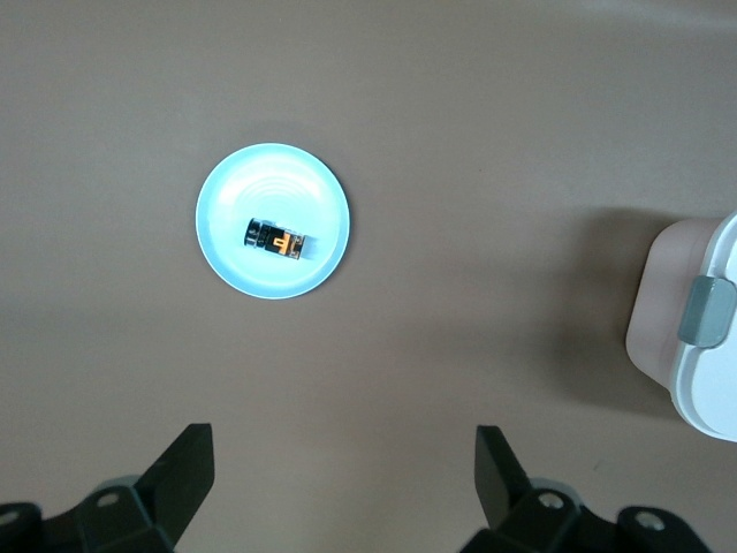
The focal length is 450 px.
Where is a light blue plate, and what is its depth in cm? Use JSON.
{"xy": [280, 184], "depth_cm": 54.0}
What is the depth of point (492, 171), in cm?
54.1
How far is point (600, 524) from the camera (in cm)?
10.3
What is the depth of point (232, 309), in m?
0.57
